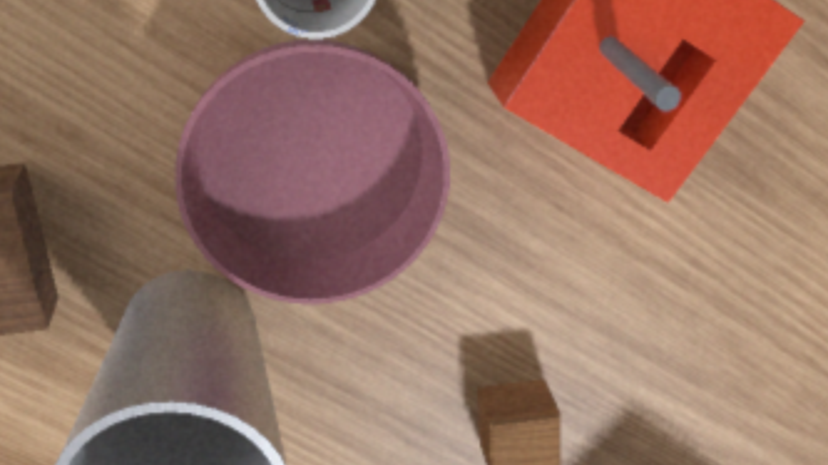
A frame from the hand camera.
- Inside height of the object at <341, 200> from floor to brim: 2.2 cm
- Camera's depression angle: 65°
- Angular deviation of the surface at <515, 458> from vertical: 90°
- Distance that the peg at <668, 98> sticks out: 5.3 cm
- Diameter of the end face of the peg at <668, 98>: 0.7 cm
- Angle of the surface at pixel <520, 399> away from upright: 0°
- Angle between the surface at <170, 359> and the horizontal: 84°
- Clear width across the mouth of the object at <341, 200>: 8.3 cm
